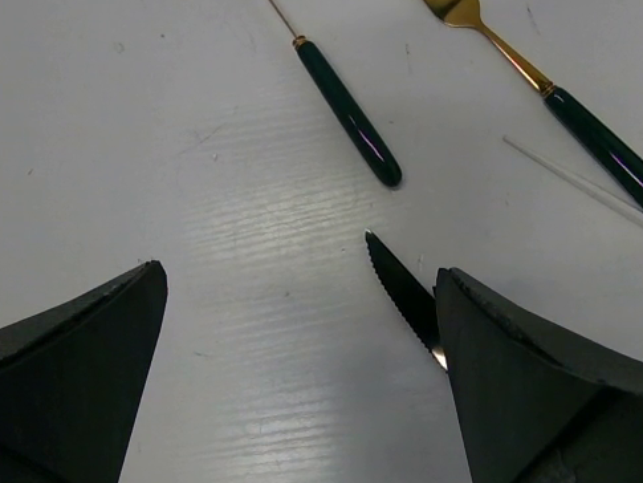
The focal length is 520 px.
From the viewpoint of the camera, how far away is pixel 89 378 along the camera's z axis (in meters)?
0.105

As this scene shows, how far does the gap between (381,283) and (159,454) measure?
0.453 ft

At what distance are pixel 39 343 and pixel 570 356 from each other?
0.089 metres

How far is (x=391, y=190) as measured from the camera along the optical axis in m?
0.256

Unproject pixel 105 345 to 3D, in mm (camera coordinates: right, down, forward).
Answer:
(-46, 22, 112)

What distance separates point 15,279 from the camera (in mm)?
271

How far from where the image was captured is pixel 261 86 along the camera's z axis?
0.264 metres

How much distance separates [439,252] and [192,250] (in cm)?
12.3

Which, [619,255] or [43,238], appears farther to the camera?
[43,238]

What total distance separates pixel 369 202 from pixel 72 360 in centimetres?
17.9

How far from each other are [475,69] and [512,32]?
26 mm

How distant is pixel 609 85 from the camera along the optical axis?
0.248 metres

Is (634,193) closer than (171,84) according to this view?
Yes

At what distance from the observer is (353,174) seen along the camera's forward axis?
0.258m

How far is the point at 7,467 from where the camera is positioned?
79 mm

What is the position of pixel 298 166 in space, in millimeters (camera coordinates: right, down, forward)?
(-11, -38, 260)

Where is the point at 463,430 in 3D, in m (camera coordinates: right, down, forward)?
(0.034, 0.045, 0.127)

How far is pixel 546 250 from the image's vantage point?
0.248 meters

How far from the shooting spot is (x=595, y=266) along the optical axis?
24.5 cm

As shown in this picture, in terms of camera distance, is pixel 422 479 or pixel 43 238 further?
pixel 43 238

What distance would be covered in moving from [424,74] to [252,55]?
0.292 ft
